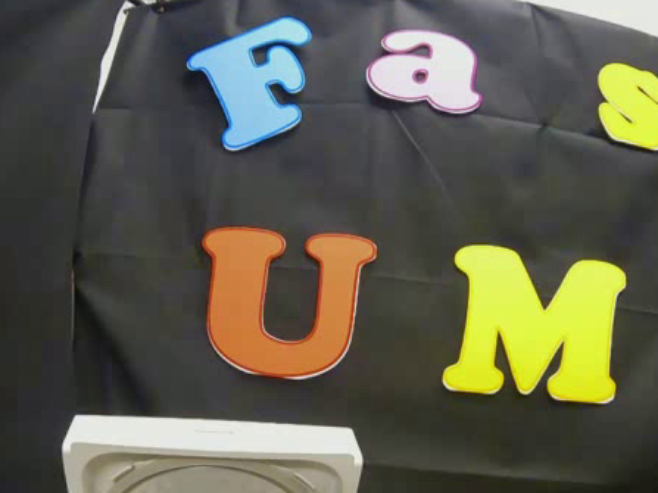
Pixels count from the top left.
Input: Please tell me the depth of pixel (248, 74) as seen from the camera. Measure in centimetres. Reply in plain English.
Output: Pixel (248, 74) is at a depth of 89.9 cm.
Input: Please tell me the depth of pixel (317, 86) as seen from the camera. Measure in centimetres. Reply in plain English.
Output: Pixel (317, 86) is at a depth of 88.6 cm.
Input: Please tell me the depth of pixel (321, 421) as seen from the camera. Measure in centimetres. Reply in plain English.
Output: Pixel (321, 421) is at a depth of 76.7 cm.
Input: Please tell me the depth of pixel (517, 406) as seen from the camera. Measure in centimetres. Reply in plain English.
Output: Pixel (517, 406) is at a depth of 74.0 cm.
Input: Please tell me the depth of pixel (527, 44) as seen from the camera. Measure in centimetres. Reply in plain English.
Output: Pixel (527, 44) is at a depth of 84.0 cm.
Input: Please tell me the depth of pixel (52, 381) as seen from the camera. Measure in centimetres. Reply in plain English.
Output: Pixel (52, 381) is at a depth of 73.4 cm.
